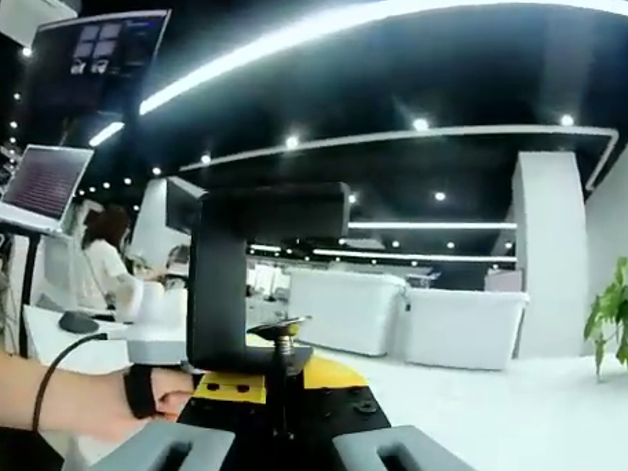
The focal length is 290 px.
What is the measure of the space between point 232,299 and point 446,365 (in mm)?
894

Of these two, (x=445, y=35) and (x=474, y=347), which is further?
(x=445, y=35)

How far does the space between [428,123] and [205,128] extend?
2936 millimetres

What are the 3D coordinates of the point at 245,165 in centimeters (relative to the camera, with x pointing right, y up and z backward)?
(-112.8, 115.6, -465.5)

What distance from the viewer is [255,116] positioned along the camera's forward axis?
3.351 metres

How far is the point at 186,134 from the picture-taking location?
151.96 inches

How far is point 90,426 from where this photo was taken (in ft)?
0.456

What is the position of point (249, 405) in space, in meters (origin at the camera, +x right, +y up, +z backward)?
(-0.018, -0.052, -0.076)

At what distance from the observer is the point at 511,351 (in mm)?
693

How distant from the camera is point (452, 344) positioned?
0.780 meters

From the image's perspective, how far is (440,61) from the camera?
2071 millimetres

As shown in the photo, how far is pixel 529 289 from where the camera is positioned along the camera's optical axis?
2.163 metres

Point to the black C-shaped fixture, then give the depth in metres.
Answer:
[219, 280], 0.100 metres

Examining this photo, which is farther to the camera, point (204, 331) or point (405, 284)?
point (405, 284)

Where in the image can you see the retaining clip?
[280,331]

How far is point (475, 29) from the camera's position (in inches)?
64.07

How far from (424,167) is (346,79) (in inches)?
70.94

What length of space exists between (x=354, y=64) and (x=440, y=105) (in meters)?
0.996

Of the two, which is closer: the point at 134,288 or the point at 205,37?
the point at 134,288
